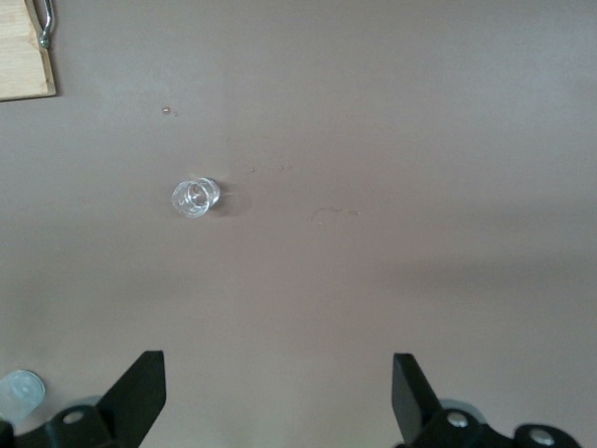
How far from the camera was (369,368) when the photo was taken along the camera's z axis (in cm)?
61.9

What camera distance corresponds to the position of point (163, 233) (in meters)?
0.59

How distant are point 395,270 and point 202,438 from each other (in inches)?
17.37

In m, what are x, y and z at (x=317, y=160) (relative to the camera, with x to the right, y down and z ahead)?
(0.027, -0.089, 0.547)

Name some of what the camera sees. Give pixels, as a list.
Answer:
- small clear glass (194,196)

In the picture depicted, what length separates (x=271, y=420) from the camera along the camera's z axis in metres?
0.66

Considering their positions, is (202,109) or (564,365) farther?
(564,365)

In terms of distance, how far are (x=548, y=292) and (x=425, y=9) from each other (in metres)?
0.44

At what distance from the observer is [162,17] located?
51.7 centimetres

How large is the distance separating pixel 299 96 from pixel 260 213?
0.572 feet

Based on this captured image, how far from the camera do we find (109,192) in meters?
0.58

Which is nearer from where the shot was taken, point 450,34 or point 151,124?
point 450,34

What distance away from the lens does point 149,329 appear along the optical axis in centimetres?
63.0

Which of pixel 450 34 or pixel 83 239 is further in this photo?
pixel 83 239

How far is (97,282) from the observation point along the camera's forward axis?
617mm

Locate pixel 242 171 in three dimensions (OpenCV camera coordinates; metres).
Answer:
(-0.080, -0.075, 0.558)

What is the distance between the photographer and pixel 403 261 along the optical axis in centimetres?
57.3

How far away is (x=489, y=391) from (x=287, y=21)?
63.1 centimetres
